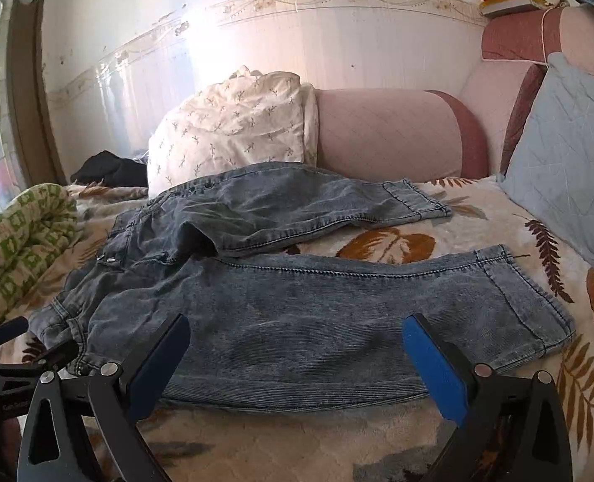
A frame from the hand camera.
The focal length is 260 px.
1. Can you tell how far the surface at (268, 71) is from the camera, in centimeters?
68.8 centimeters
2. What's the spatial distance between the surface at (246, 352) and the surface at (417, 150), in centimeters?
51.9 centimeters
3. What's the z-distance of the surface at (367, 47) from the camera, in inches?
24.1 inches
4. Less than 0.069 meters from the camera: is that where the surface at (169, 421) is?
Nope
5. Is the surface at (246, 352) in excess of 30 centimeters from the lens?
Nope
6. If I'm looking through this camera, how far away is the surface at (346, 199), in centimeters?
38.8 centimeters
